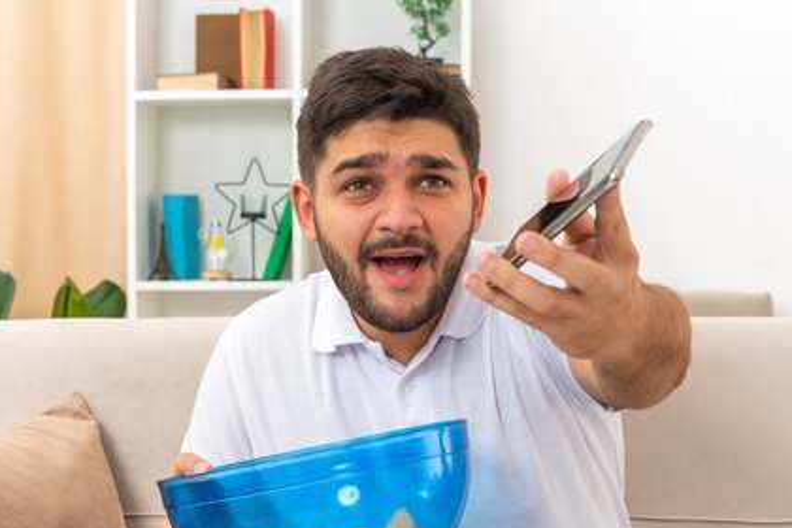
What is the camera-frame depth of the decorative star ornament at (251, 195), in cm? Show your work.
Opposite edges: (252, 157), (252, 227)
True size parallel to the image plane ≈ 19.8 cm
Size in pixels = 227 - 157 = 70 px
Focal length ≈ 1430 px
Depth = focal length · true size / size in pixels = 1430 · 19.8 / 70 = 404.5 cm
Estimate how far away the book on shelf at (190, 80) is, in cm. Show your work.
Opposite edges: (156, 83), (231, 81)
True size parallel to the image plane ≈ 20.3 cm
Size in pixels = √((231 - 156)² + (83 - 81)²) = 75 px
Depth = focal length · true size / size in pixels = 1430 · 20.3 / 75 = 387.1 cm
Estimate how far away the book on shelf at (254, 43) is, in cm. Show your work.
Opposite edges: (256, 9), (256, 89)
True size parallel to the image plane ≈ 21.9 cm
Size in pixels = 89 - 9 = 80 px
Depth = focal length · true size / size in pixels = 1430 · 21.9 / 80 = 391.5 cm
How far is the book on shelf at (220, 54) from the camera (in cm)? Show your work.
Opposite edges: (229, 13), (229, 87)
True size parallel to the image plane ≈ 20.4 cm
Size in pixels = 87 - 13 = 74 px
Depth = focal length · true size / size in pixels = 1430 · 20.4 / 74 = 394.2 cm
